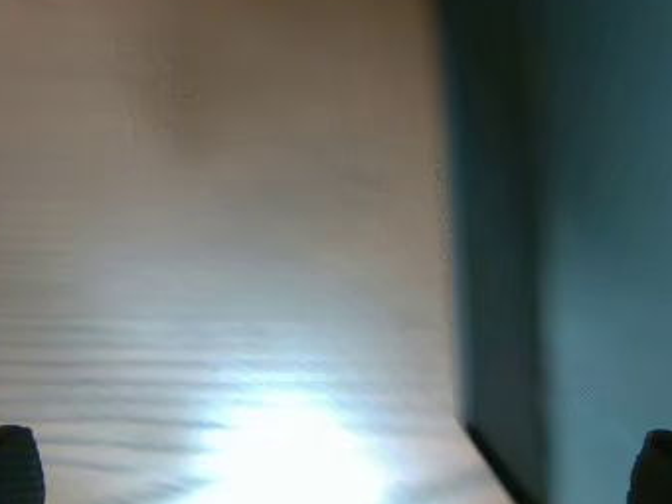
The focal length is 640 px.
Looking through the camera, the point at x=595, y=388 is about 6.4 in away.
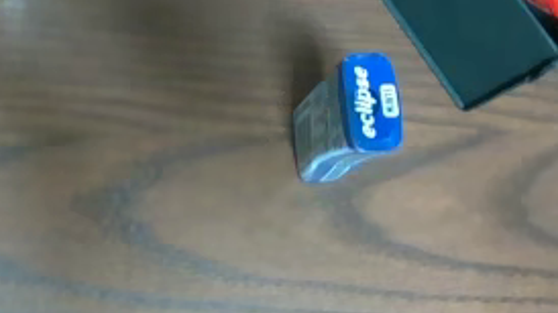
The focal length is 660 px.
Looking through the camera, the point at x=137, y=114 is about 12.2 in away.
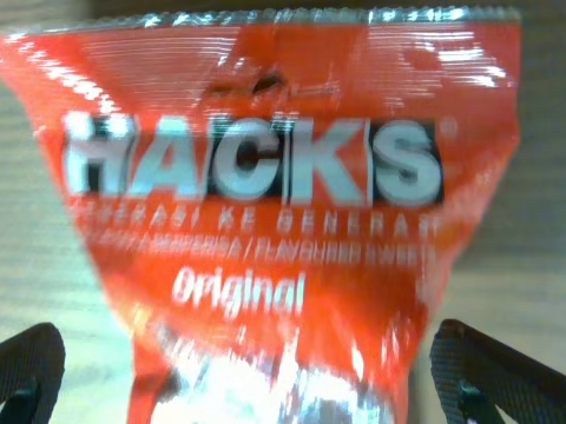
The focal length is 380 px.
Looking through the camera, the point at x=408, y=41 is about 3.6 in away.
